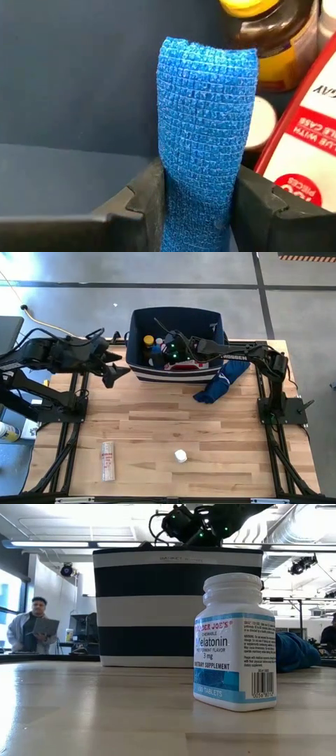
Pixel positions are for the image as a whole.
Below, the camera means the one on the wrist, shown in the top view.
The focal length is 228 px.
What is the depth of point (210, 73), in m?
0.067
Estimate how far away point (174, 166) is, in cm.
8.1
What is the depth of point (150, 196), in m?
0.068
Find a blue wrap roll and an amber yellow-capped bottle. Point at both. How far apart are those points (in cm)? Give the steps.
Blue wrap roll: pixel (207, 105), depth ≈ 6.9 cm
Amber yellow-capped bottle: pixel (273, 38), depth ≈ 15.9 cm
Offset in the image plane ≈ 8.1 cm
Depth offset = 15.9 - 6.9 = 9.0 cm
Distance = √(offset in the image plane² + depth offset²) = √(8.1² + 9.0²) = 12.1 cm
